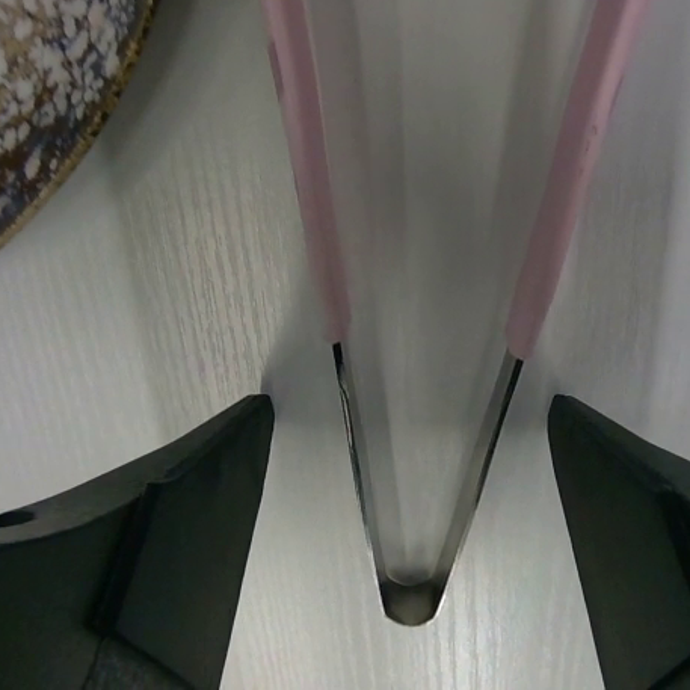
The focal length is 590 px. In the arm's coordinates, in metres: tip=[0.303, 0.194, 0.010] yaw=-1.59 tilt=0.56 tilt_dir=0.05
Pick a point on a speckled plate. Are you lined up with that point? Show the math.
Speckled plate: at (32, 44)
Spot straight below the gripper: (408, 411)
Offset right in the picture ≈ -0.071 m
Offset up in the picture ≈ 0.084 m
Picture right, in the arm's axes = (cos(yaw), sin(yaw)) = (cos(-1.59), sin(-1.59)) = (-0.019, -1.000)
Picture up, in the arm's axes = (-sin(yaw), cos(yaw)) = (1.000, -0.019)
Move = offset right × picture right + offset up × picture up = -0.071 × (-0.019, -1.000) + 0.084 × (1.000, -0.019) = (0.085, 0.069) m
New position = tip + move = (0.303, 0.194) + (0.085, 0.069) = (0.388, 0.263) m
Length of the move = √(0.085² + 0.069²) = 0.109 m
Lined up (within 0.02 m)? 0.109 ≥ 0.02, so no
